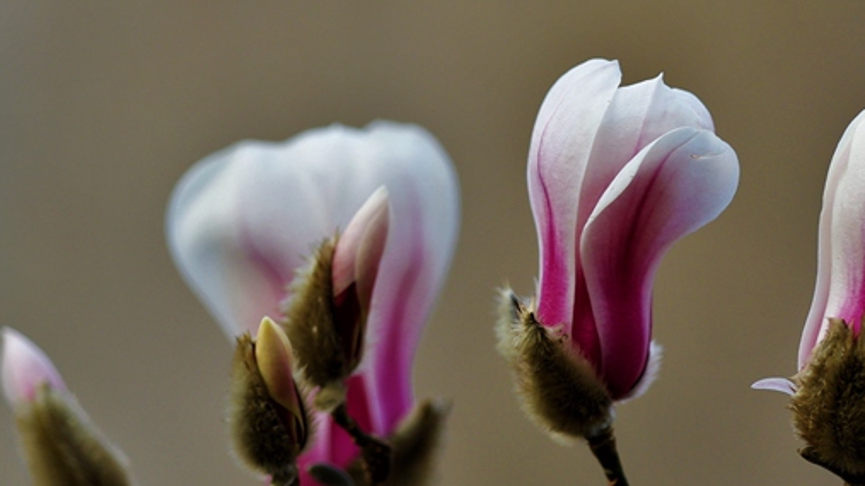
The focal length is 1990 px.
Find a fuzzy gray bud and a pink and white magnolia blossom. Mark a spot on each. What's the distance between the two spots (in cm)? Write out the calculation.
Fuzzy gray bud: pixel (859, 410), depth ≈ 31.4 cm
Pink and white magnolia blossom: pixel (287, 227), depth ≈ 39.5 cm
Difference in the image plane ≈ 10.6 cm
Depth difference = 39.5 - 31.4 = 8.1 cm
Straight-line distance = √(difference in the image plane² + depth difference²) = √(10.6² + 8.1²) = 13.3 cm
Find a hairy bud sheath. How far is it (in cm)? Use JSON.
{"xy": [62, 444], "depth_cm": 39.7}
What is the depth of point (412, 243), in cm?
40.0
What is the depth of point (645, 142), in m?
0.332
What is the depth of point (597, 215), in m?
0.331
